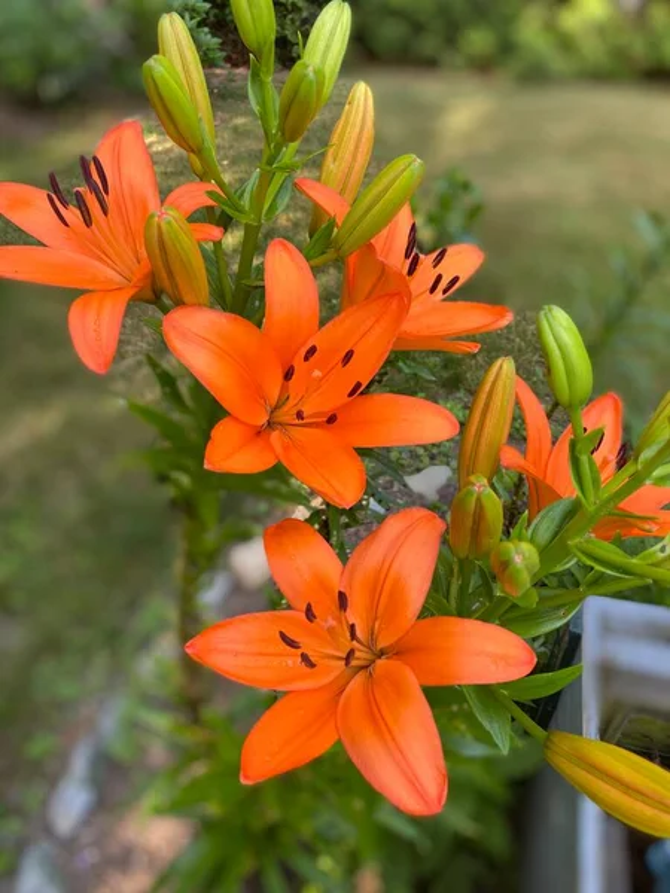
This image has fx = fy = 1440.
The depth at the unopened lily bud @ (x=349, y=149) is 24.6 inches.
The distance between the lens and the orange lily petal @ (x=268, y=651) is 23.1 inches.
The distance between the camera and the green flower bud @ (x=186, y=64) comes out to 23.9 inches.
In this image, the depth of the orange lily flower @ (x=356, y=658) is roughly 23.5 inches.
